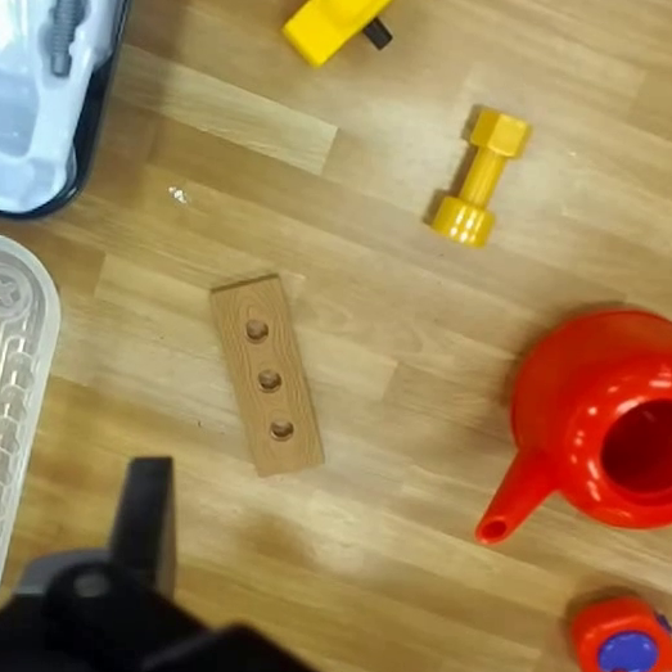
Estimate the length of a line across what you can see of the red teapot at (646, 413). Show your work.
True size: about 11.4 cm
Edges: (636, 308), (658, 527)
Size in the image = sqrt((658 - 636)^2 + (527 - 308)^2) = 220 px
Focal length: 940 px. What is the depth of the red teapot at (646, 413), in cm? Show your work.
Depth = focal length * true size / size in the image = 940 * 11.4 / 220 = 48.7 cm
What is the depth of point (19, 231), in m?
0.522
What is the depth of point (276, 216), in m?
0.513
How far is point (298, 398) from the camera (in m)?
0.537
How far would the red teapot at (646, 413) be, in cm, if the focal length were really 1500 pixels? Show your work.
Depth = focal length * true size / size in the image = 1500 * 11.4 / 220 = 77.7 cm
